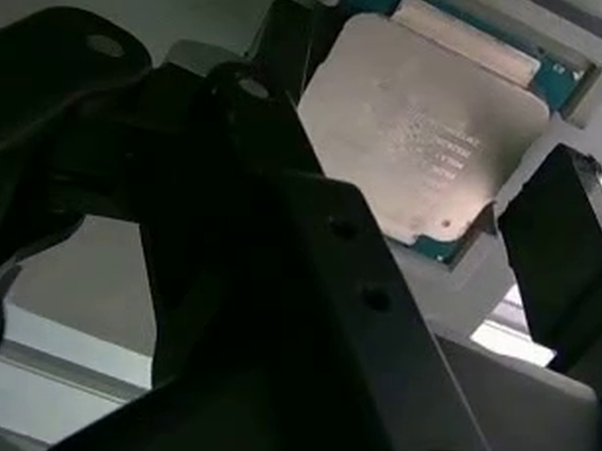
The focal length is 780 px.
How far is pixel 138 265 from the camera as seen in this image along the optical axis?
7.66 inches

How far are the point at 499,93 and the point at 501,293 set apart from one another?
0.214 feet

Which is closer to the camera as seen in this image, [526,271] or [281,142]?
[281,142]

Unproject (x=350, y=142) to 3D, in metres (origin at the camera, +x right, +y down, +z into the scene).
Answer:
(0.010, -0.016, 0.149)

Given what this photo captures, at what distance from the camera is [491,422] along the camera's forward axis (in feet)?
0.26

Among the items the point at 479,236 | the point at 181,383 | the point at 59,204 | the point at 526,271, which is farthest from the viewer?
the point at 479,236

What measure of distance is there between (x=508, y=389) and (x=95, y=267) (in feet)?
0.43

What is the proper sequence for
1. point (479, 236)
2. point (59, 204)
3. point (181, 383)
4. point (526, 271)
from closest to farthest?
1. point (181, 383)
2. point (59, 204)
3. point (526, 271)
4. point (479, 236)

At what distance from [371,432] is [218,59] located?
2.89 inches

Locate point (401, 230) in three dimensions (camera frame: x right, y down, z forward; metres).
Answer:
(0.021, 0.001, 0.162)

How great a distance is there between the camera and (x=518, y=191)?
15.7 centimetres

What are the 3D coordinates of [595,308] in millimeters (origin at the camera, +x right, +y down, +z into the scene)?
(44, 13, 115)

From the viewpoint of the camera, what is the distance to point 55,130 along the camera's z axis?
0.09 meters

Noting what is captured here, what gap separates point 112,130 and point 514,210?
0.08m

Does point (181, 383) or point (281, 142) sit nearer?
point (181, 383)

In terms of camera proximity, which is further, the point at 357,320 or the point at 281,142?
the point at 281,142

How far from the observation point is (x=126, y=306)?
204 millimetres

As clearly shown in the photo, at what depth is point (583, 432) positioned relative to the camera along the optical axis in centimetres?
8.5

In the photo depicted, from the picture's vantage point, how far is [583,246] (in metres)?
0.12

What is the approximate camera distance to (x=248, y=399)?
0.07m

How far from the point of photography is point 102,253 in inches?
7.62

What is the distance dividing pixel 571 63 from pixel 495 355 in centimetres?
7.1

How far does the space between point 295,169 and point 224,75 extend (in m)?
0.02
